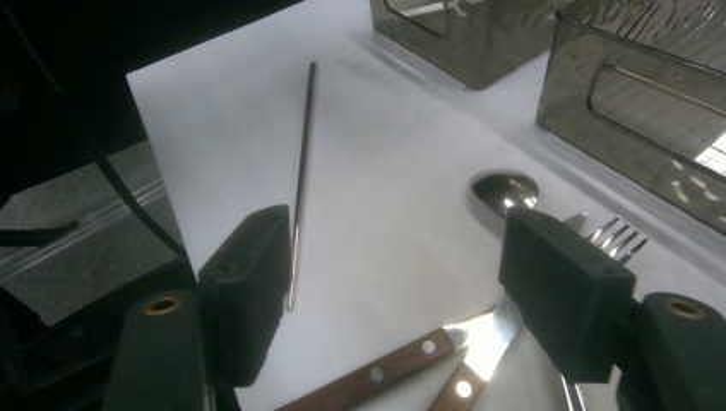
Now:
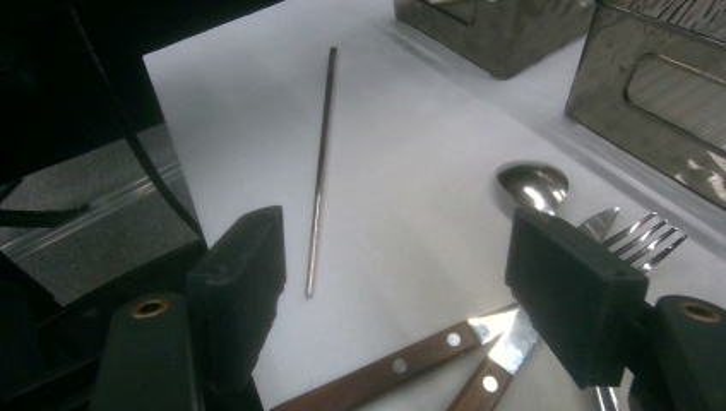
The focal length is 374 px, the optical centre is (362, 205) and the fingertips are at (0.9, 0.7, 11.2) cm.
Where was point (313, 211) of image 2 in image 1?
[294, 225]
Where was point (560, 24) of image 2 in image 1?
[530, 37]
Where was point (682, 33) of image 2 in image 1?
[635, 47]
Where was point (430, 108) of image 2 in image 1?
[408, 120]
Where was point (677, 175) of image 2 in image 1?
[641, 180]
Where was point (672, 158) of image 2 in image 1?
[636, 163]
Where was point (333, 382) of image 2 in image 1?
[313, 393]
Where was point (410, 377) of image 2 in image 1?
[389, 384]
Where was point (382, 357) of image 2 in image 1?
[362, 366]
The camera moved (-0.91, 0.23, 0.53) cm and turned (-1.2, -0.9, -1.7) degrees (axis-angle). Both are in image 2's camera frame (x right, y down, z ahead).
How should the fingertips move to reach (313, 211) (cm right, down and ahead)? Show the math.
Same point in image 1: (294, 225)
Lens distortion: small
Without the rotation = (294, 225) rotated by (1.2, 0.9, 1.7) degrees = (300, 215)
Disparity in x = 300 − 313 = -13 px
Pixels from centre = 300 − 362 = -62 px
Depth = (focal length × move right − pixels from centre × move ahead) ÷ disparity = (374 × (-0.91) − (-62) × 0.53) ÷ (-13) = (-340.34 − (-32.86)) ÷ (-13) = -307.48 ÷ (-13) = 23.7 cm
Right of the camera = (x − centre x) × depth ÷ focal length = (313 − 362) × 23.7 ÷ 374 = -3.1 cm
Down from the camera = (y − centre y) × depth ÷ focal length = (211 − 205) × 23.7 ÷ 374 = 0.4 cm
From the fingertips = (right, down, depth) − fingertips = (-3.1, 0.4, 23.7) − (0.9, 0.7, 11.2) = (-4.0, -0.3, 12.5) cm
Would closing now pinch that exact spot? no
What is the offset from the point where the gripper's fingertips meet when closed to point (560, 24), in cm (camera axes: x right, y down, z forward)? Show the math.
Same point in image 1: (530, 37)
Lens distortion: small
Without the rotation = (530, 37) rotated by (1.2, 0.9, 1.7) degrees = (544, 31)
Disparity in x = 544 − 560 = -16 px
Pixels from centre = 544 − 362 = 182 px
Depth = (focal length × move right − pixels from centre × move ahead) ÷ disparity = (374 × (-0.91) − 182 × 0.53) ÷ (-16) = (-340.34 − 96.46) ÷ (-16) = -436.8 ÷ (-16) = 27.3 cm
Right of the camera ≈ 14.7 cm
Down from the camera ≈ -13.3 cm
From the fingertips = (right, down, depth) − fingertips = (14.7, -13.3, 27.3) − (0.9, 0.7, 11.2) = (13.8, -14.0, 16.1) cm
Would closing now pinch that exact spot? no
